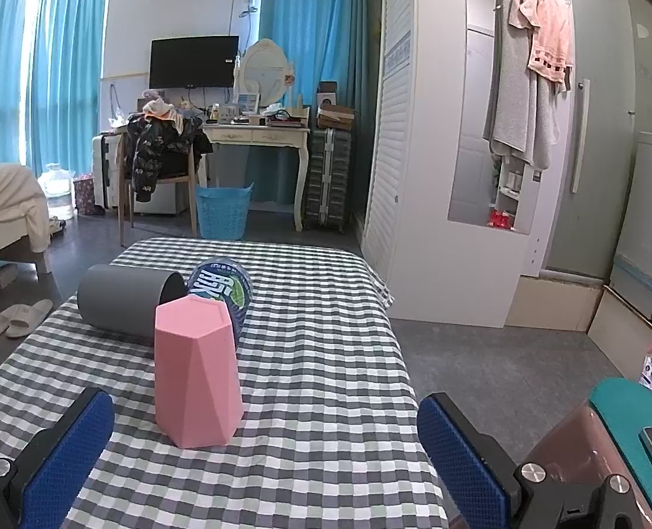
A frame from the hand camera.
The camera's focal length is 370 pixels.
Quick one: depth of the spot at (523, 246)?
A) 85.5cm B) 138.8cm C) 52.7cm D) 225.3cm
B) 138.8cm
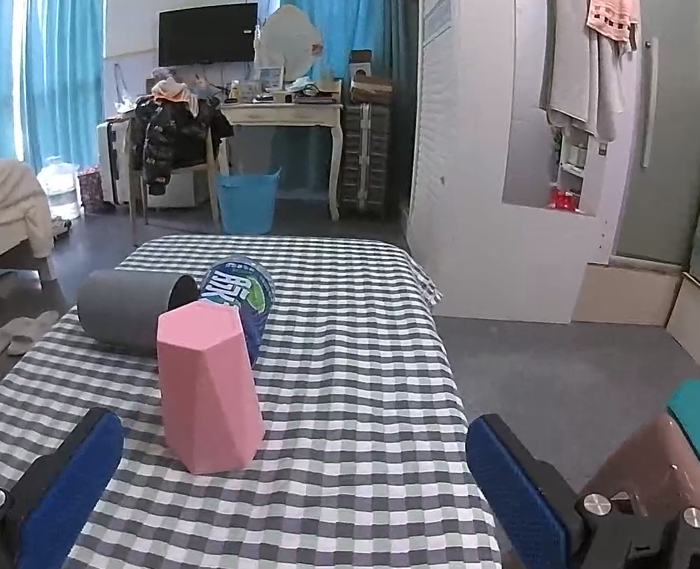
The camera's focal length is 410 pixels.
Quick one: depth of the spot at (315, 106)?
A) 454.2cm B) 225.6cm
B) 225.6cm
